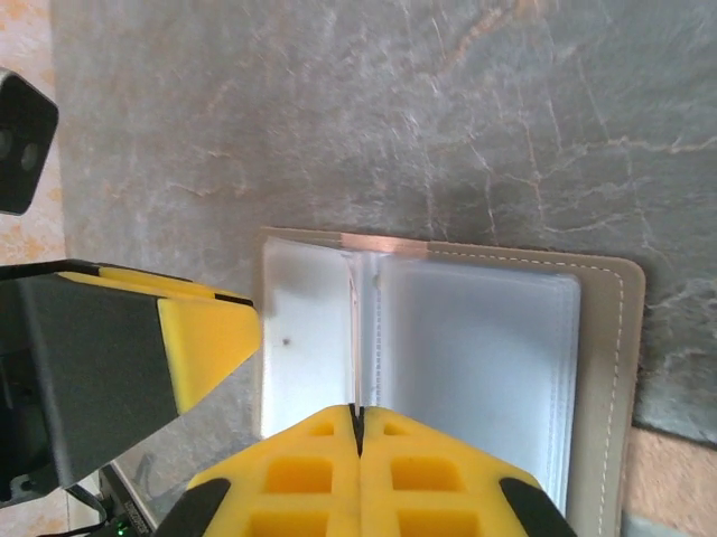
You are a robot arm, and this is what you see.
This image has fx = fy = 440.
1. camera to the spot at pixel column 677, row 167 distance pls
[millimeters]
94 millimeters
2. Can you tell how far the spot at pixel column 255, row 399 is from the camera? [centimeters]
23.0 centimeters
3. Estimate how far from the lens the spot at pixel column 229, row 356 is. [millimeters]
142 millimeters
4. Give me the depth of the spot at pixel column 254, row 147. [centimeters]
20.8 centimeters
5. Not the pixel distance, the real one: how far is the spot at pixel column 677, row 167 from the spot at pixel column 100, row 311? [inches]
5.8 inches
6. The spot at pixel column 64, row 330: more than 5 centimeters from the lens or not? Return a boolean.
True
